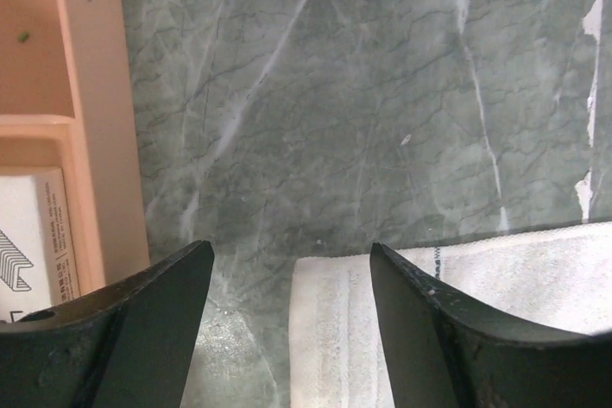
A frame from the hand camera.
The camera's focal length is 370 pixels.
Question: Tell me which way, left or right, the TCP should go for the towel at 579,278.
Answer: Right, no doubt.

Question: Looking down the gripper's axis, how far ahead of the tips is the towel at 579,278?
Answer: 6 millimeters ahead.

